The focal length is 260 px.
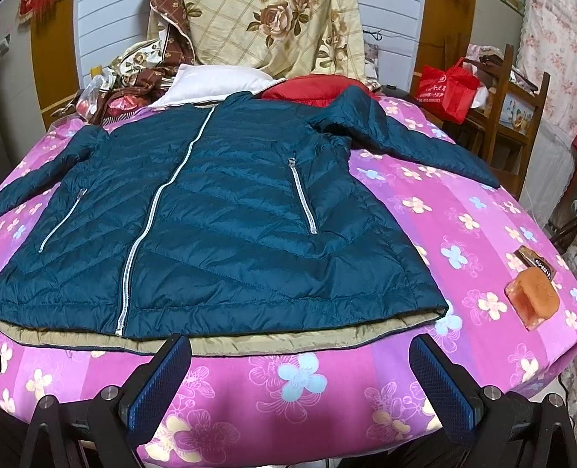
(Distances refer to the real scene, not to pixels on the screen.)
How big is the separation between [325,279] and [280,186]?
0.503ft

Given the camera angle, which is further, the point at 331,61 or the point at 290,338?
the point at 331,61

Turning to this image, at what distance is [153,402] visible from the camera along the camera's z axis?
2.57 inches

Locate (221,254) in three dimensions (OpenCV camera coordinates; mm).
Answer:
(-58, 17, 224)

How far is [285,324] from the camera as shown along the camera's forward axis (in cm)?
18.7

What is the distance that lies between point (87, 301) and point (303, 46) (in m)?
1.17

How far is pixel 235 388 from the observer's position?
16.8 centimetres

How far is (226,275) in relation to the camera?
20.8cm

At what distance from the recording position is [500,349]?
0.18 m

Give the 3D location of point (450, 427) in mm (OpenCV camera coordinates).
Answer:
(54, 63, 57)

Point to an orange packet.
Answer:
[533,298]

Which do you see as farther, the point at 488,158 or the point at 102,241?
the point at 488,158

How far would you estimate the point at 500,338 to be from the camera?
0.19 m

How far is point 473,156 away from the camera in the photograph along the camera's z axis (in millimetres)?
495

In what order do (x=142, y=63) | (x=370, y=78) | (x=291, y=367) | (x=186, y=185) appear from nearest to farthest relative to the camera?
(x=291, y=367)
(x=186, y=185)
(x=142, y=63)
(x=370, y=78)

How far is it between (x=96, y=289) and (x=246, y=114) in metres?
0.50

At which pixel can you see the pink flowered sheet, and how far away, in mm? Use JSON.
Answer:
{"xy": [465, 224], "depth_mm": 333}

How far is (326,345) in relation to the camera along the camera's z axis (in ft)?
0.62

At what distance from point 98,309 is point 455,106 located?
1.35 metres
